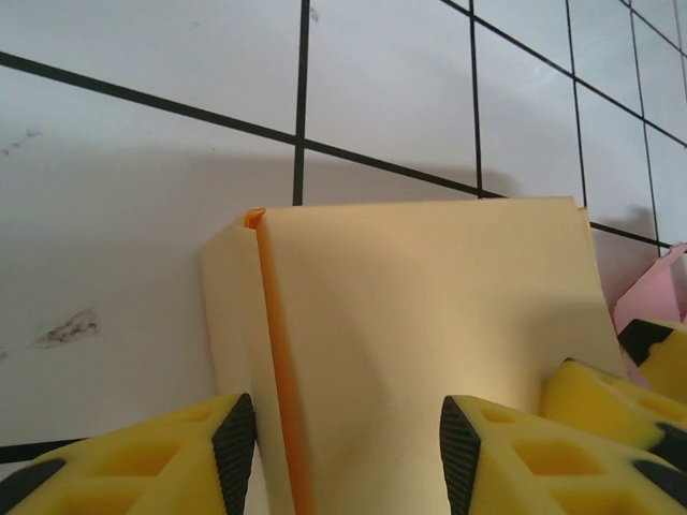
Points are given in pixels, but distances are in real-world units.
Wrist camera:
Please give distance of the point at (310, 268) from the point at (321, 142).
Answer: 79 mm.
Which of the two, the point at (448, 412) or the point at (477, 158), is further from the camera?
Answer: The point at (477, 158).
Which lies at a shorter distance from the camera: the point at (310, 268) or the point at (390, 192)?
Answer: The point at (310, 268).
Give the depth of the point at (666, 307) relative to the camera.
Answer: 272 mm.
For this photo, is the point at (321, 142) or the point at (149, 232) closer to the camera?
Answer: The point at (149, 232).
